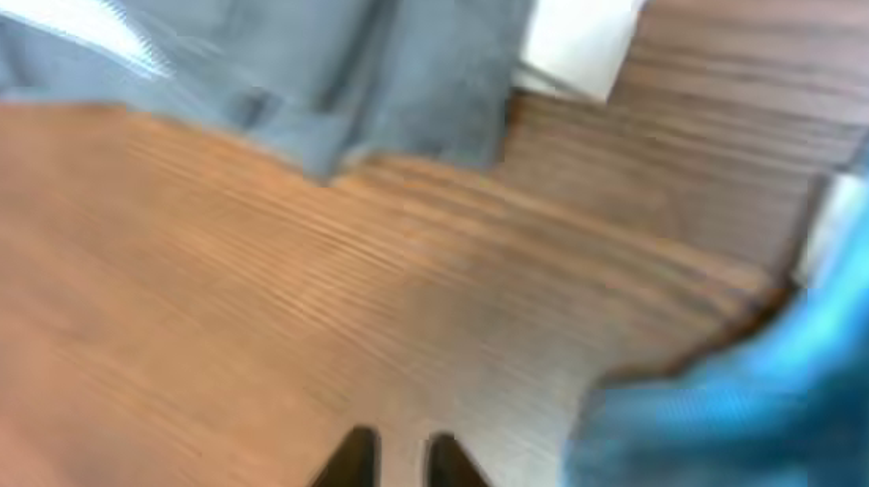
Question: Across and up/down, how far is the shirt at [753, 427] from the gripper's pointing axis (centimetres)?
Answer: You'd move 9.7 cm to the right and 2.9 cm down.

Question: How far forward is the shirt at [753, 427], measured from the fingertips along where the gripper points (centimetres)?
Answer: Roughly 3.7 cm.

